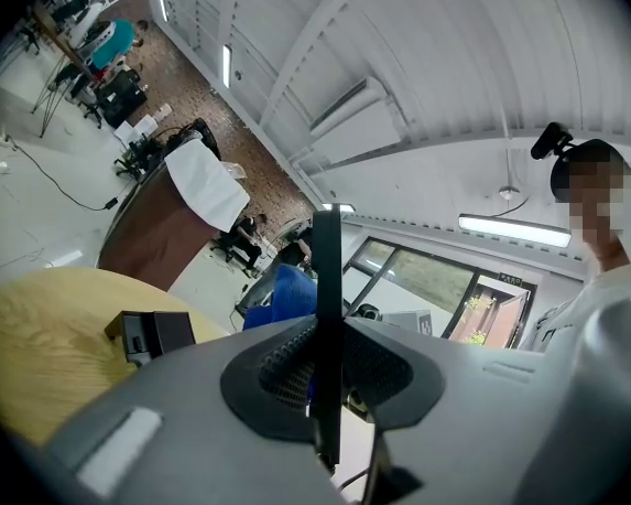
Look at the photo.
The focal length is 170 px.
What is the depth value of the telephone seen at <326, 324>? around 0.11 m
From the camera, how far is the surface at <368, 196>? around 3.29 m
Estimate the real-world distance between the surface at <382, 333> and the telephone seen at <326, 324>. around 0.04 m
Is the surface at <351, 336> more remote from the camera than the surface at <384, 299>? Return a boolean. false
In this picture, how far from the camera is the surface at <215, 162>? around 0.61 m
